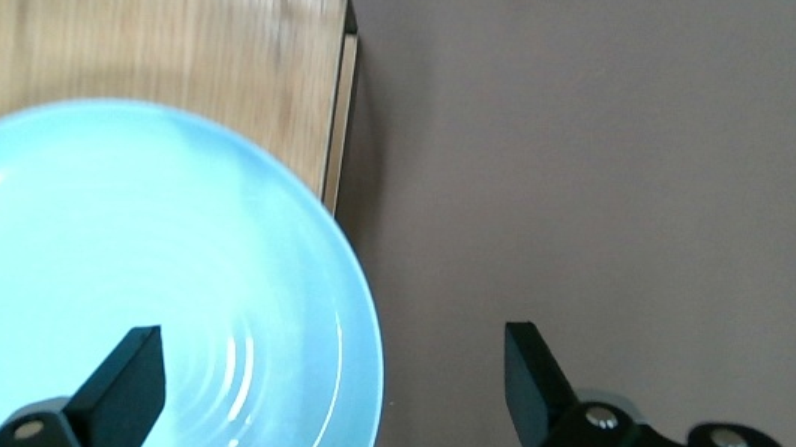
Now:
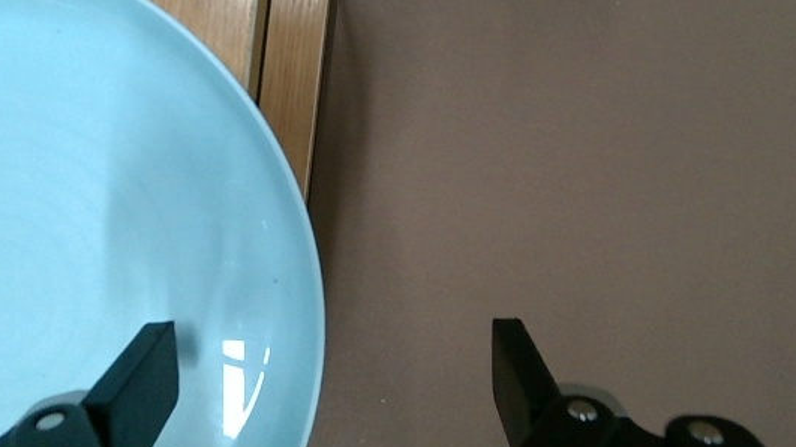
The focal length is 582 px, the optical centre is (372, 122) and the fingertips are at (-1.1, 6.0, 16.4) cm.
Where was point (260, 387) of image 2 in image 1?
[329, 419]
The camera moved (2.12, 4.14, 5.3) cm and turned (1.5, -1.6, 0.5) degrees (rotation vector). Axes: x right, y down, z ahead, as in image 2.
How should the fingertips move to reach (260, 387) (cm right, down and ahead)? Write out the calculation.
Match in image 1: (329, 419)
Lens distortion: small
With the camera's turn undone = (329, 419) rotated by (-1.5, 1.6, -0.5) degrees = (348, 438)
Shift in x = 348 - 260 = 88 px
Pixels from centre = 348 - 372 = -24 px
Depth = (focal length · move right - pixels from centre · move ahead) / shift = (582 · 2.12 - (-24) · 5.3) / 88 = (1233.84 - (-127.2)) / 88 = 1361.04 / 88 = 15.5 cm
Right of the camera = (x - centre x) · depth / focal length = (260 - 372) · 15.5 / 582 = -3.0 cm
Down from the camera = (y - centre y) · depth / focal length = (387 - 122) · 15.5 / 582 = 7.1 cm
From the fingertips = (right, down, depth) - fingertips = (-3.0, 7.1, 15.5) - (-1.1, 6.0, 16.4) = (-1.9, 1.1, -0.9) cm
If I closed now, would that point be between the fingertips? maybe
